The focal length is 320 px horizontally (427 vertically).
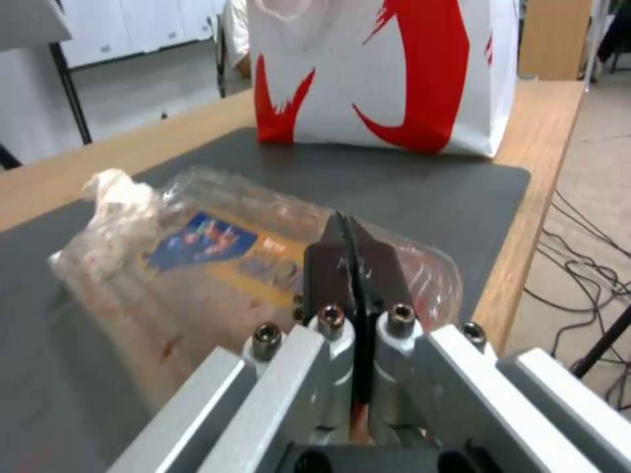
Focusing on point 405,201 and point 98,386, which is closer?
point 98,386

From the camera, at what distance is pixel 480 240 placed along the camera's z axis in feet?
0.682

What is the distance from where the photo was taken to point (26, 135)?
2.107 m

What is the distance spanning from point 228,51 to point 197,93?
1238 mm

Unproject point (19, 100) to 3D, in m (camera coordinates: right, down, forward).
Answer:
(-1.915, -0.674, 2.046)

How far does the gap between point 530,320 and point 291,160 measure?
125.2 centimetres

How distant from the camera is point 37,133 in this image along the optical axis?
2.150m

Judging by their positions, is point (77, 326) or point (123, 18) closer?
point (77, 326)

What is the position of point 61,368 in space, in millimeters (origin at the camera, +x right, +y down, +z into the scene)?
(-135, 52, 167)

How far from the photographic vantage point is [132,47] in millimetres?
2358

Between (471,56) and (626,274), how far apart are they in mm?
1610

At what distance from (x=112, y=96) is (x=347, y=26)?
2798 millimetres

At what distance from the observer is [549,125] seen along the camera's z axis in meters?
0.353

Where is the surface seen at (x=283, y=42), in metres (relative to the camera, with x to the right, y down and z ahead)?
(-0.031, -0.148, 0.319)

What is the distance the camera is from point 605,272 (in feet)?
4.449

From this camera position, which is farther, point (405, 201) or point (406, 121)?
point (406, 121)

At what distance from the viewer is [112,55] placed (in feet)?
7.378

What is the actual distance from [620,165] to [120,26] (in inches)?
137.27

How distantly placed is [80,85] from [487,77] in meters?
2.825

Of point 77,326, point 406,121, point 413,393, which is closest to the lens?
point 413,393

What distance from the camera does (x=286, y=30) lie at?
1.013 ft

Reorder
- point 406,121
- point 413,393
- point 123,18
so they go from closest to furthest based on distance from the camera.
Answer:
point 413,393 < point 406,121 < point 123,18

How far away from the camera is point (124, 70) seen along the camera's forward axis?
2494mm
